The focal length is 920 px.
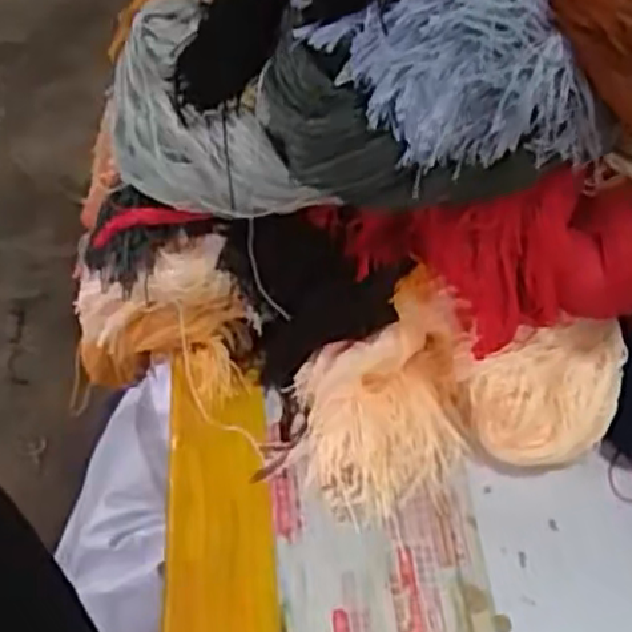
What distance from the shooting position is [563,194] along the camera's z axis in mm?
561

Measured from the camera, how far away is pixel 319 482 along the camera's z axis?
58.7 centimetres

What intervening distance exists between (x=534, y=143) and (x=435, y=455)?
0.22 metres

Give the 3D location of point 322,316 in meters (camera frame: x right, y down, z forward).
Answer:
(0.005, -0.001, 0.640)

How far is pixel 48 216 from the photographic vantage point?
177.4 cm

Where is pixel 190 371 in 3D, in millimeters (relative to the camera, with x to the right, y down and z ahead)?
(-87, 38, 643)

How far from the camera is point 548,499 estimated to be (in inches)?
23.53

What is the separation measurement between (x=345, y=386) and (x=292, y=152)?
6.38 inches

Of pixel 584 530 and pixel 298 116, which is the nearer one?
pixel 298 116

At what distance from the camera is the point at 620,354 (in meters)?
0.61

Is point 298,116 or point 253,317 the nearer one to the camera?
point 298,116

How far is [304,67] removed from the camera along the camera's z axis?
0.50 metres

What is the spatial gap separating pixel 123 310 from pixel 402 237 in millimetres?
198

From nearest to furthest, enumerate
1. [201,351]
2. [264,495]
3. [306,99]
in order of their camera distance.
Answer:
[306,99] → [264,495] → [201,351]

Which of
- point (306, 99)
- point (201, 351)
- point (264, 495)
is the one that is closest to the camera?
point (306, 99)

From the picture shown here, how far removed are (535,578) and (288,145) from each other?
0.30m

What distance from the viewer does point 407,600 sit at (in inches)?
21.26

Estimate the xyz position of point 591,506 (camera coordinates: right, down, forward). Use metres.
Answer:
(0.176, 0.121, 0.597)

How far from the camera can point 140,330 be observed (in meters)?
0.64

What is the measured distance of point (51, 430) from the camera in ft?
4.38

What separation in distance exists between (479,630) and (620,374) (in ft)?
0.63

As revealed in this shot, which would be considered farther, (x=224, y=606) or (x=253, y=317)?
(x=253, y=317)

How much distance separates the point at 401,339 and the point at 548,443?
11.4cm
